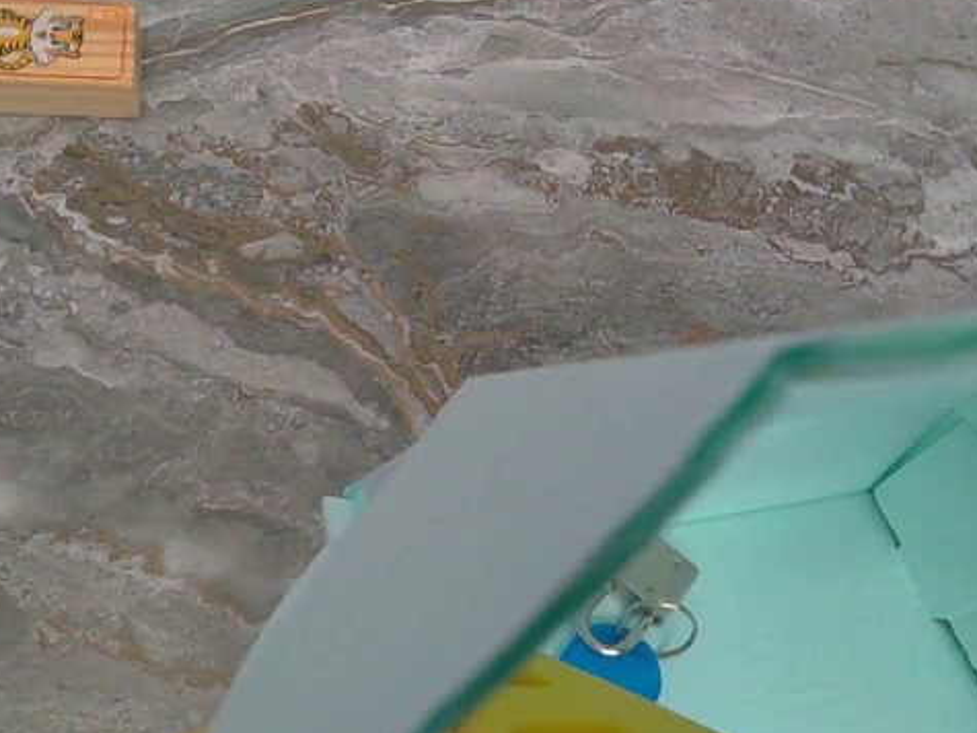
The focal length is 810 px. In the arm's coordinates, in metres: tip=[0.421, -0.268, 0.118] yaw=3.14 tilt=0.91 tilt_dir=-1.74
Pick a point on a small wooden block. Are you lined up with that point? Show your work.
Small wooden block: pixel (13, 52)
Spot straight below the gripper: (449, 686)
Error right in the image ≈ -0.100 m
Error up in the image ≈ 0.159 m
Image right, in the arm's axes = (cos(yaw), sin(yaw)) = (cos(3.14), sin(3.14)) = (-1.000, 0.002)
Image up, in the arm's axes = (-sin(yaw), cos(yaw)) = (-0.002, -1.000)
Move = error right × image right + error up × image up = -0.100 × (-1.000, 0.002) + 0.159 × (-0.002, -1.000) = (0.100, -0.159) m
New position = tip + move = (0.421, -0.268) + (0.100, -0.159) = (0.521, -0.427) m
Distance to move = √(0.100² + (-0.159)²) = 0.188 m
Lined up (within 0.02 m)? 0.188 ≥ 0.02, so no
